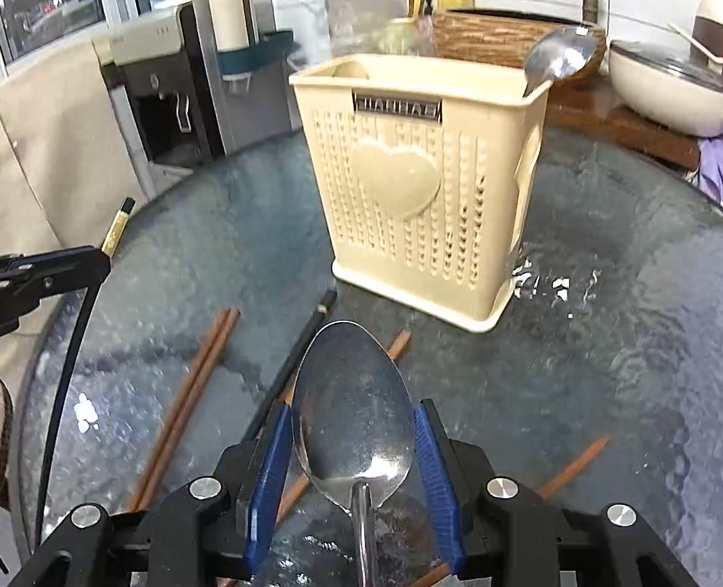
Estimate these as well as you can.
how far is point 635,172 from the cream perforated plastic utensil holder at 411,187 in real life Around 40.0 centimetres.
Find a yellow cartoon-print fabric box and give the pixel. No yellow cartoon-print fabric box in view, so I can't say.
